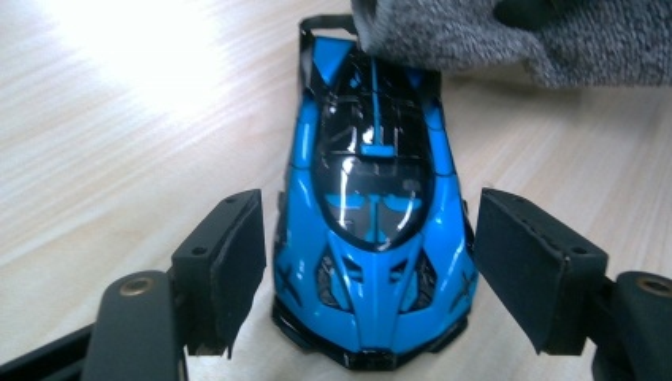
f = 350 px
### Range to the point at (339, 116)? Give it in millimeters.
I'd say 134 mm.

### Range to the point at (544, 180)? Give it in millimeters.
I'd say 159 mm.

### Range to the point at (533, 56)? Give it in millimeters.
I'd say 157 mm.

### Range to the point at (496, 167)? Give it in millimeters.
I'd say 162 mm.

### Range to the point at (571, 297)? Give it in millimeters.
I'd say 57 mm.

